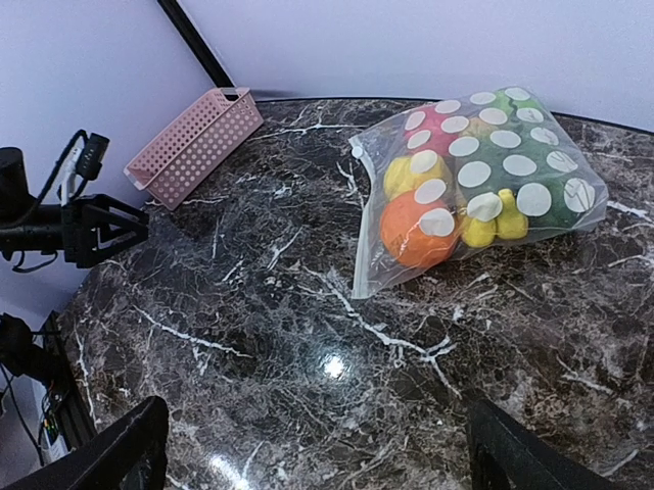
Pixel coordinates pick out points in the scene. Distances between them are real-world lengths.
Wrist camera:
distance from point 225,297 to point 352,279 is roughly 6.8 inches
distance from point 187,302 to point 314,418 is roughly 10.2 inches
distance from point 153,254 to point 509,96 is roughly 23.4 inches
The estimated depth of point 153,254 from the camera is 22.9 inches.
